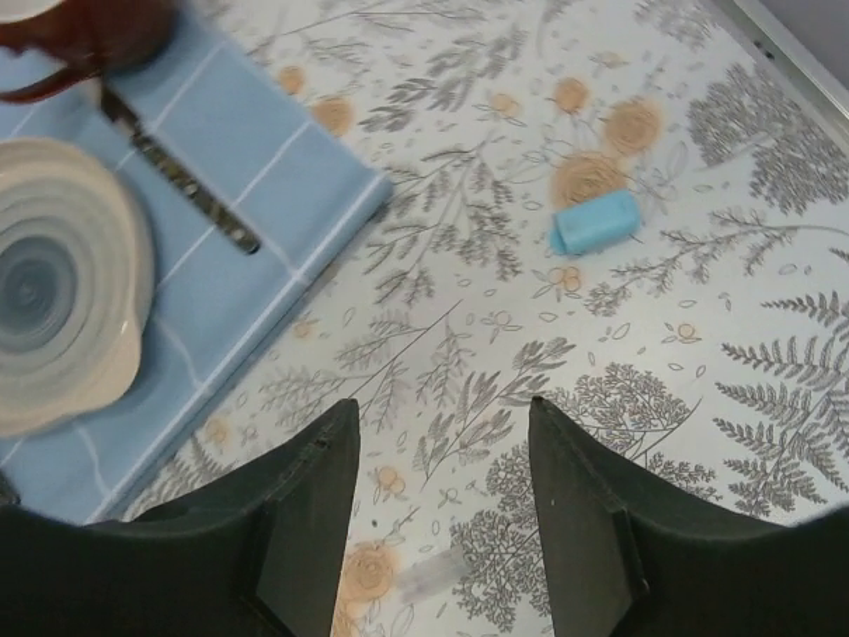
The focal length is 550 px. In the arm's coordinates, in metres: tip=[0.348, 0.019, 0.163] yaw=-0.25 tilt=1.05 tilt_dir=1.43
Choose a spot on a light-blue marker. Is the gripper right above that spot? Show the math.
Light-blue marker: at (591, 225)
Spot straight below the gripper: (503, 425)
Error right in the image ~ 0.049 m
Error up in the image ~ 0.099 m
Image right, in the arm's axes = (cos(yaw), sin(yaw)) = (cos(-0.25), sin(-0.25)) = (0.969, -0.247)
Image up, in the arm's axes = (-sin(yaw), cos(yaw)) = (0.247, 0.969)
Move = error right * image right + error up * image up = 0.049 * (0.969, -0.247) + 0.099 * (0.247, 0.969) = (0.072, 0.084) m
Goal = tip + move = (0.348, 0.019) + (0.072, 0.084) = (0.420, 0.103) m
Length of the move = sqrt(0.072**2 + 0.084**2) = 0.111 m
Lined up (within 0.02 m)? 0.111 >= 0.02, so no
